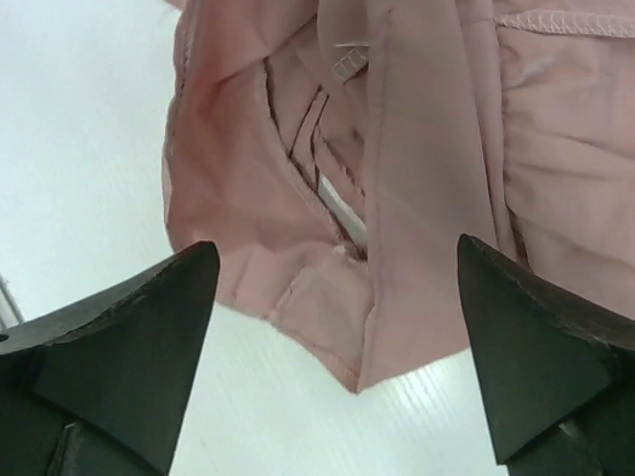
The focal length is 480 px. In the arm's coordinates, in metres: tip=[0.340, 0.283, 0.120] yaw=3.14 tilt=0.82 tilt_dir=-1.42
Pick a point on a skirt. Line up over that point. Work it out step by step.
Skirt: pixel (387, 343)
Where the gripper would land: (376, 213)
Error right in the image ≈ 0.010 m
Error up in the image ≈ -0.052 m
Image right, in the arm's axes = (cos(yaw), sin(yaw)) = (cos(3.14), sin(3.14)) = (-1.000, 0.002)
Image up, in the arm's axes = (-sin(yaw), cos(yaw)) = (-0.002, -1.000)
Move = error right * image right + error up * image up = 0.010 * (-1.000, 0.002) + (-0.052) * (-0.002, -1.000) = (-0.010, 0.052) m
Target = tip + move = (0.340, 0.283) + (-0.010, 0.052) = (0.330, 0.335) m
Length of the move = sqrt((-0.010)^2 + 0.052^2) = 0.053 m
Already lined up (within 0.02 m)? 0.053 >= 0.02, so no
